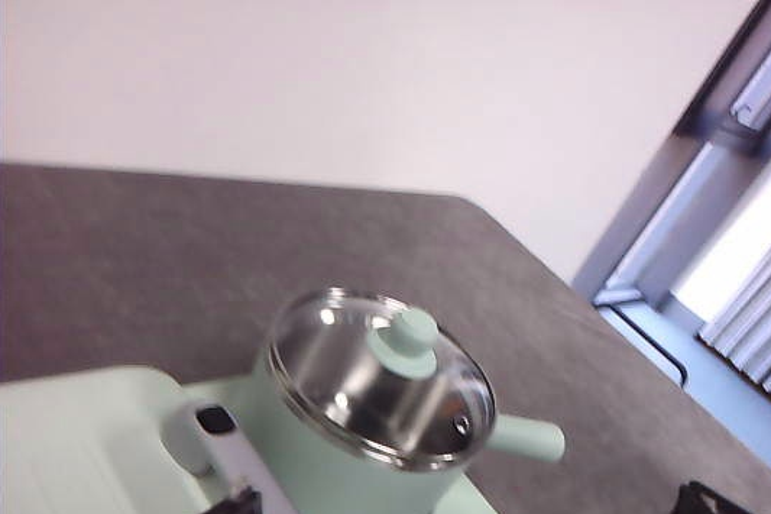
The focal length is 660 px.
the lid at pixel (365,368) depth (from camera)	39.5 cm
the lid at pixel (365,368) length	15.2 cm
